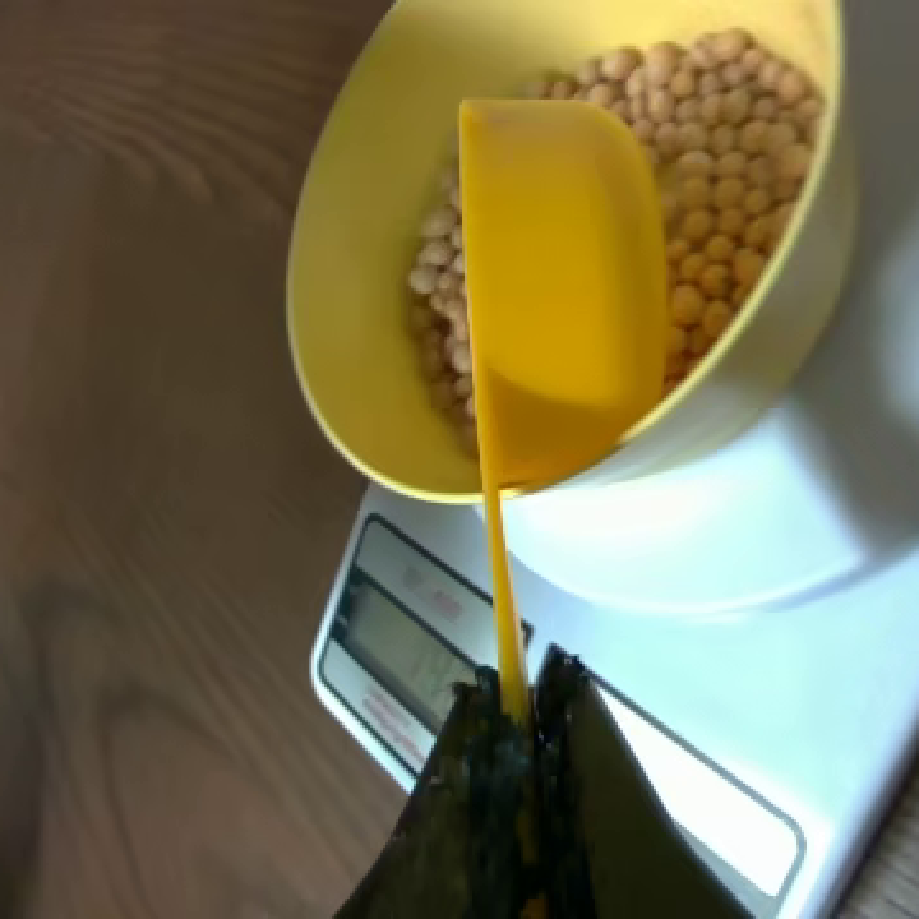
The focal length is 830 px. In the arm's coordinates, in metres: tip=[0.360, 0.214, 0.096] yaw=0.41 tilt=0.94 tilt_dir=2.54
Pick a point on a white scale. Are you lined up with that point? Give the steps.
White scale: pixel (764, 585)
Where the gripper would land if lowered straight down: (764, 751)
Gap right in the picture: about 0.007 m
Gap up in the picture: about 0.030 m
Picture right, in the arm's axes = (cos(yaw), sin(yaw)) = (cos(0.41), sin(0.41)) = (0.917, 0.399)
Picture up, in the arm's axes = (-sin(yaw), cos(yaw)) = (-0.399, 0.917)
Move = gap right * picture right + gap up * picture up = 0.007 * (0.917, 0.399) + 0.030 * (-0.399, 0.917) = (-0.006, 0.030) m
Goal = tip + move = (0.360, 0.214) + (-0.006, 0.030) = (0.354, 0.244) m
Length of the move = sqrt((-0.006)^2 + 0.030^2) = 0.031 m
Lined up (within 0.02 m)? 0.031 >= 0.02, so no
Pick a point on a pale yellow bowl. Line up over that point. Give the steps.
Pale yellow bowl: pixel (453, 49)
Where the gripper would land if lowered straight down: (764, 751)
Gap right in the picture: about -0.031 m
Gap up in the picture: about 0.140 m
Picture right, in the arm's axes = (cos(yaw), sin(yaw)) = (cos(0.41), sin(0.41)) = (0.917, 0.399)
Picture up, in the arm's axes = (-sin(yaw), cos(yaw)) = (-0.399, 0.917)
Move = gap right * picture right + gap up * picture up = -0.031 * (0.917, 0.399) + 0.140 * (-0.399, 0.917) = (-0.084, 0.116) m
Goal = tip + move = (0.360, 0.214) + (-0.084, 0.116) = (0.276, 0.330) m
Length of the move = sqrt((-0.084)^2 + 0.116^2) = 0.143 m
Lined up already (within 0.02 m)? 0.143 >= 0.02, so no
